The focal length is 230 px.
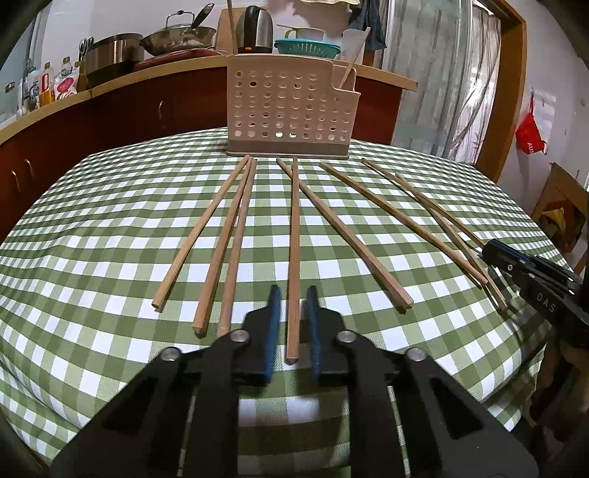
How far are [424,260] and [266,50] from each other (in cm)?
85.0

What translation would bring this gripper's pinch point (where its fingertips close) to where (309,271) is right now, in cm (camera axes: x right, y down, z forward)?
(1.0, -1.2, 2.0)

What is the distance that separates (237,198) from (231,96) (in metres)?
0.158

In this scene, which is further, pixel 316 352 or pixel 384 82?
pixel 384 82

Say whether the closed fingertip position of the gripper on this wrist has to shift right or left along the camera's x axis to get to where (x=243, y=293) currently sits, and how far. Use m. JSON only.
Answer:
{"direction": "left", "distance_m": 0.030}

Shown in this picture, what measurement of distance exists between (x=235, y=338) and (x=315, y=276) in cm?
8.4

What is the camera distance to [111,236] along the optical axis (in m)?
0.154

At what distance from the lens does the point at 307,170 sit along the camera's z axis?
0.279 metres

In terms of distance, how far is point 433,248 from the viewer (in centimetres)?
18.0

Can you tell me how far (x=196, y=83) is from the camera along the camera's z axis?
52.0 cm

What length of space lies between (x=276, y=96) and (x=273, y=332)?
27.8 centimetres

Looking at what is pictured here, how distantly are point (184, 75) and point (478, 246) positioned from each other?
2.595ft

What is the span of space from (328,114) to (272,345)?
0.296m

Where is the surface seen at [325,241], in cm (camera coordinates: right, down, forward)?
(2.5, 0.3, 17.6)

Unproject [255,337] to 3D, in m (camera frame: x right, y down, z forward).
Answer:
(-0.014, 0.036, 0.075)

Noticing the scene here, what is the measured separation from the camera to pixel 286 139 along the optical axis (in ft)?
0.968

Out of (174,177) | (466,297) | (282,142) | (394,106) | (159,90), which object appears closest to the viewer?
(466,297)

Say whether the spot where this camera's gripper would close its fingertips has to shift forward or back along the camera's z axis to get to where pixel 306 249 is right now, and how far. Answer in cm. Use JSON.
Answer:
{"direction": "forward", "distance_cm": 3.6}

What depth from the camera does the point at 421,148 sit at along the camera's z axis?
4.777ft

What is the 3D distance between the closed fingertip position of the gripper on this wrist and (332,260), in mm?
45

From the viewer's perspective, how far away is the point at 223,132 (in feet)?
1.339

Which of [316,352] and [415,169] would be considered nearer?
[316,352]

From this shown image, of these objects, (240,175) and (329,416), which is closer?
(329,416)

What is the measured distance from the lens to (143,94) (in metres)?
0.504

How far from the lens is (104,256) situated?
0.136m

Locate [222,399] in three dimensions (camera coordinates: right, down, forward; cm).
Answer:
(-1.8, 4.0, 4.4)

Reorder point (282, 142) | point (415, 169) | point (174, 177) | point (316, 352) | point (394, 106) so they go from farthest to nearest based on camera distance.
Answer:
point (394, 106) → point (415, 169) → point (282, 142) → point (174, 177) → point (316, 352)
